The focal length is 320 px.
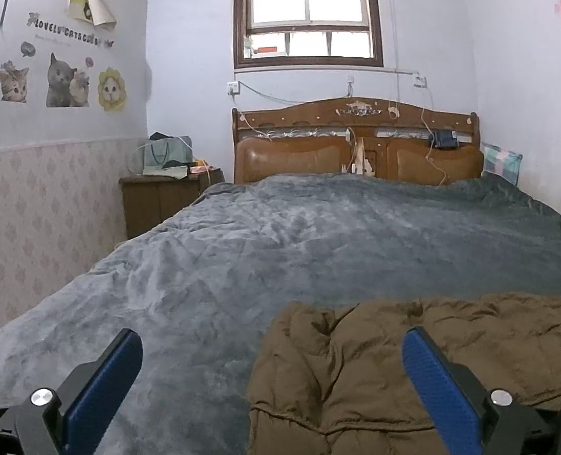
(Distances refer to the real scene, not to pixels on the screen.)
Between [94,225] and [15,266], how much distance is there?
692 millimetres

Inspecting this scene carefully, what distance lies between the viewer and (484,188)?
5.587ft

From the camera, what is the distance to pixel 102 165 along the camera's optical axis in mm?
1774

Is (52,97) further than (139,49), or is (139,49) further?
(139,49)

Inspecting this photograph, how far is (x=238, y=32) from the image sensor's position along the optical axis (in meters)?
2.078

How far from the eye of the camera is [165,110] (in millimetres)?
2272

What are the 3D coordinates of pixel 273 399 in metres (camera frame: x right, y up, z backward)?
(-0.005, -0.152, -0.251)

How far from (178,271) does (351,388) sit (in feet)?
1.757

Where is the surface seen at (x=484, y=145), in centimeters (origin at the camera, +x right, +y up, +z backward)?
(147.1, 61.0, -188.4)

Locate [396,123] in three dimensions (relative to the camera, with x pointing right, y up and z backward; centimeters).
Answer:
(84.4, 75.9, -209.8)

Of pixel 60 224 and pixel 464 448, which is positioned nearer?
pixel 464 448

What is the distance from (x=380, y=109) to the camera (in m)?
2.101

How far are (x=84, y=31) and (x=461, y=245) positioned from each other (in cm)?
222.5

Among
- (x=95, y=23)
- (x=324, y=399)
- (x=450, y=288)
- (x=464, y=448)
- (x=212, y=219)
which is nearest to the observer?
(x=464, y=448)

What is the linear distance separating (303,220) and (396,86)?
1543 mm

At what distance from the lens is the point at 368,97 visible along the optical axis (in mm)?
2119

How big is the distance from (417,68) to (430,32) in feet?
1.149

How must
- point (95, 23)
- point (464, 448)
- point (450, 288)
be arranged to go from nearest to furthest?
point (464, 448)
point (450, 288)
point (95, 23)

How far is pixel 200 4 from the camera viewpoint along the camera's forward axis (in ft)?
6.607

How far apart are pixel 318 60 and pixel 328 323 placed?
2.242 m

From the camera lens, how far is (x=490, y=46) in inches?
63.10

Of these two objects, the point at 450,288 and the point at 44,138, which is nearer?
the point at 450,288

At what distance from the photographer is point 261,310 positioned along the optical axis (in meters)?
0.556
